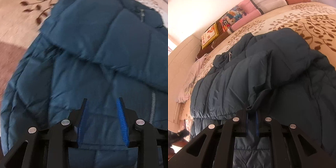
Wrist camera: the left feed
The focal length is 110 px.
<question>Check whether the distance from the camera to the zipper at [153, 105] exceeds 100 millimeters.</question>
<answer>Yes</answer>
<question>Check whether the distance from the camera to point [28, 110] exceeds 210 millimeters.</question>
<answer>No</answer>
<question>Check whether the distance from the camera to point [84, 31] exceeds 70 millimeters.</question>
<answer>Yes</answer>
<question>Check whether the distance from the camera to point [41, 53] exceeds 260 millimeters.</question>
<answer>No</answer>
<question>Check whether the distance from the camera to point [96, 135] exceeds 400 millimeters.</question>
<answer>No</answer>
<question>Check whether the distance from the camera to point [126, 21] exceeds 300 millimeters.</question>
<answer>No</answer>
